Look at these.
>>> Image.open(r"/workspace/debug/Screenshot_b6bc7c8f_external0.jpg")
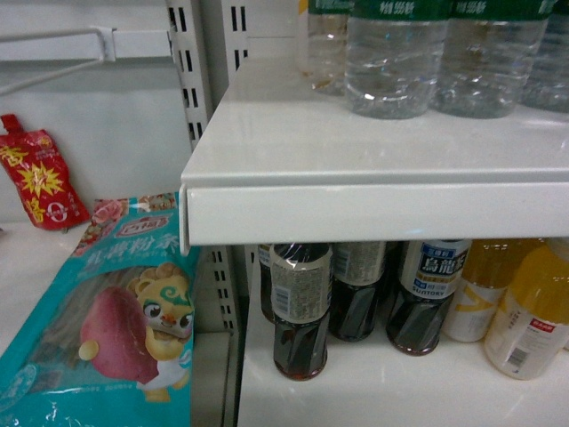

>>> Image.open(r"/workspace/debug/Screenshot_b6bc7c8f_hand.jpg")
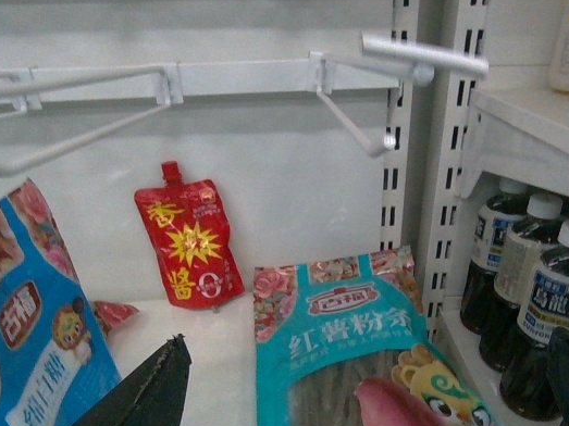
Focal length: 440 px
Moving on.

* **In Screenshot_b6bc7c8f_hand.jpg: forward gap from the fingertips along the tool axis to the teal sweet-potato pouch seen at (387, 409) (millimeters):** 152
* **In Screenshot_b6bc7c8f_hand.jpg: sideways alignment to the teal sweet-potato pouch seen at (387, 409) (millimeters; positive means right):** 40
